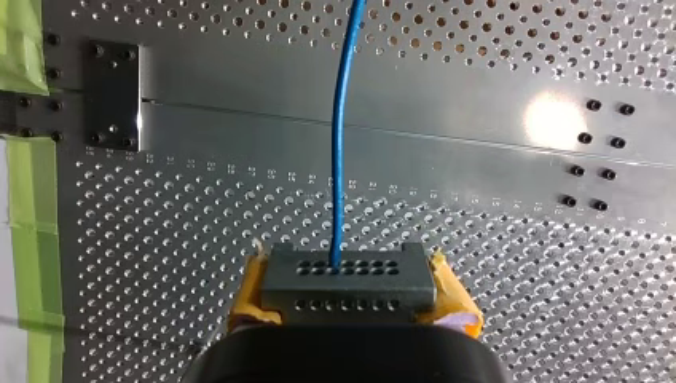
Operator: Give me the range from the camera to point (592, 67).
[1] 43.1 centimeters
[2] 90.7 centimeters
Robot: [1] 43.1 centimeters
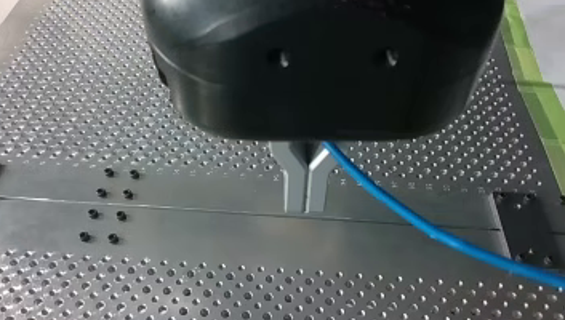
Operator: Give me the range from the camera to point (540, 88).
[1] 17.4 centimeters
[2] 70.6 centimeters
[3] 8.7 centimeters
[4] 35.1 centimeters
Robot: [2] 70.6 centimeters
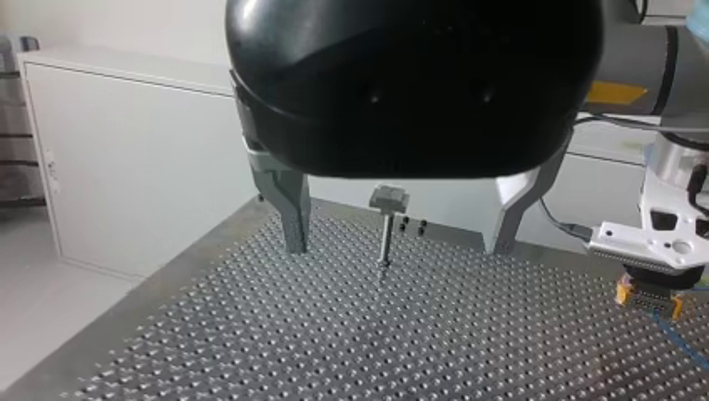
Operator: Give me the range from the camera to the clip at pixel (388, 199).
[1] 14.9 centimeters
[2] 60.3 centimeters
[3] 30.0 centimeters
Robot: [2] 60.3 centimeters
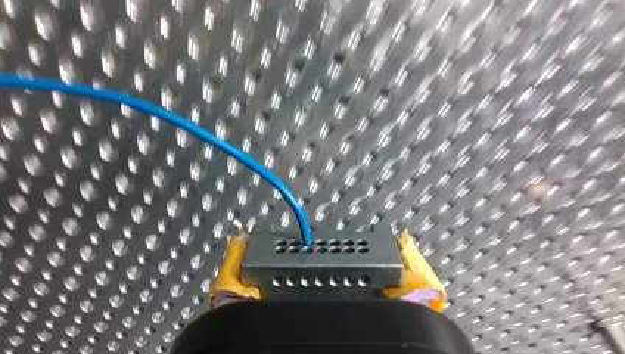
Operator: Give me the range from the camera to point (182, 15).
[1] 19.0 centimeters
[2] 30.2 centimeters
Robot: [1] 19.0 centimeters
